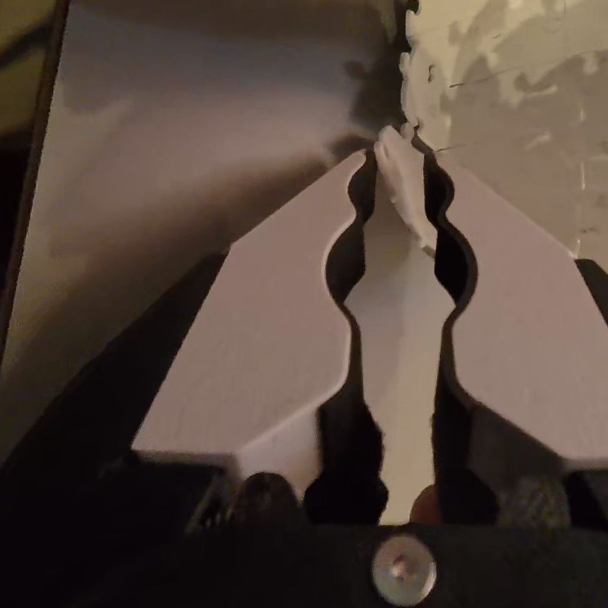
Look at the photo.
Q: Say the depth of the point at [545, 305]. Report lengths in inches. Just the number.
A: 3.2
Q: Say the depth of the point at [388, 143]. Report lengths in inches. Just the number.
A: 5.8
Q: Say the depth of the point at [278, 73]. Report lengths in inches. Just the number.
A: 5.7
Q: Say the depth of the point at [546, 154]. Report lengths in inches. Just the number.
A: 6.0
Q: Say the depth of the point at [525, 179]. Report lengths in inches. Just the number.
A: 6.0
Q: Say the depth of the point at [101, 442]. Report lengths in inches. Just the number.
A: 2.9
